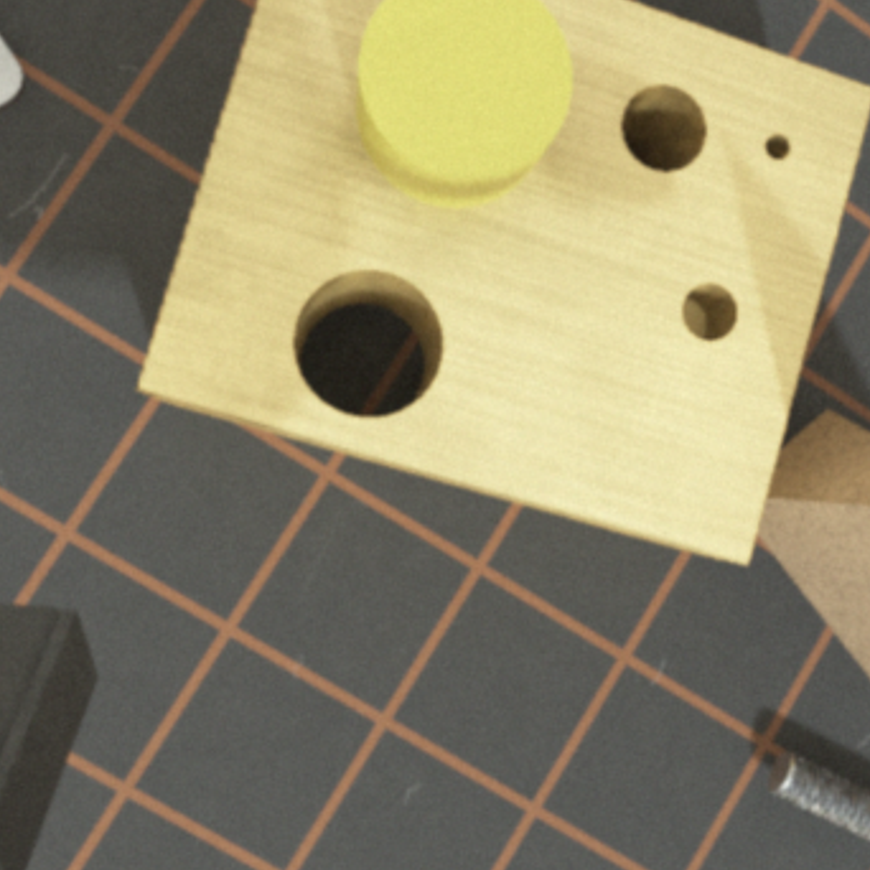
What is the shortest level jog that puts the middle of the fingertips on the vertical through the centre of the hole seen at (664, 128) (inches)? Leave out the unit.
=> 3.6
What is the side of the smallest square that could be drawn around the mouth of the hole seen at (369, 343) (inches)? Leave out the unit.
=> 1.0
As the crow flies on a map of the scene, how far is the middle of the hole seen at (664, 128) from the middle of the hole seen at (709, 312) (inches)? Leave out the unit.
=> 1.4
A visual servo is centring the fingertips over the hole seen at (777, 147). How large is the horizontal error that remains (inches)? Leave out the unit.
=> 4.0
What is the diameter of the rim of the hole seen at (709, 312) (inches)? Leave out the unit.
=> 0.4
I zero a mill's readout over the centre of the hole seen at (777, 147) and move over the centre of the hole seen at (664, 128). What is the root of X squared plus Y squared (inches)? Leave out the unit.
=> 0.9
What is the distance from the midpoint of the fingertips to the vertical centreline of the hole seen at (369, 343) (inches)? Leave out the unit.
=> 1.8
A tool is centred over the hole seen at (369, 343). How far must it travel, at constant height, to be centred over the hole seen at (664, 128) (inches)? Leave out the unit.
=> 2.7
